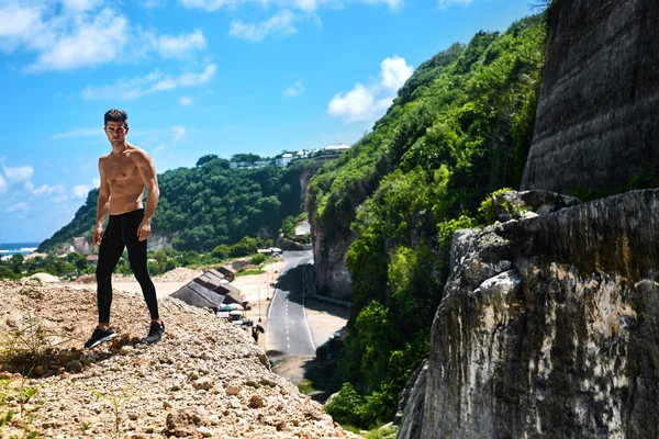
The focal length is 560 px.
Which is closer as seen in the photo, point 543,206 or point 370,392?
point 543,206

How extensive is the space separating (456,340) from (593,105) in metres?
6.80

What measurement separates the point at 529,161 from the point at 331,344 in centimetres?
2028

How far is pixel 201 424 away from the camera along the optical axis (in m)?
4.22

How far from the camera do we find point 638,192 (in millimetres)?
7129

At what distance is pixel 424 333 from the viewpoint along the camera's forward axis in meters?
23.5

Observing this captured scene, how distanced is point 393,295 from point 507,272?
53.7 ft

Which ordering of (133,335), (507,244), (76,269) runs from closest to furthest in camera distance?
(133,335) < (507,244) < (76,269)

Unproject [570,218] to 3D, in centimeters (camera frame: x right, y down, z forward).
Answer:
(375, -1, 870)

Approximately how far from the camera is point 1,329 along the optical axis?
6.51 metres

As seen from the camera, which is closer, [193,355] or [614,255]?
[193,355]

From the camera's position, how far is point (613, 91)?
500 inches

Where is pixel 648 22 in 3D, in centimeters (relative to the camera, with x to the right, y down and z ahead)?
(661, -408, 1160)

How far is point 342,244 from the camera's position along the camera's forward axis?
51.3 metres

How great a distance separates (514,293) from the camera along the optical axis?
10.1 m

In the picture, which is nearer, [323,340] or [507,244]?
[507,244]

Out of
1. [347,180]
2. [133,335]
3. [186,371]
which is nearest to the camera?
[186,371]

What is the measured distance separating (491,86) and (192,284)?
2274 centimetres

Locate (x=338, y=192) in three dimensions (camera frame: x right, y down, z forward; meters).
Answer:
(0.82, -2.35, 48.94)

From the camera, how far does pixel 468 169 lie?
27.3m

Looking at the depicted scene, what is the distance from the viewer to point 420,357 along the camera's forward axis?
22844 mm

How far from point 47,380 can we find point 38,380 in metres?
0.08

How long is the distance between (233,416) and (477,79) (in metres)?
31.3
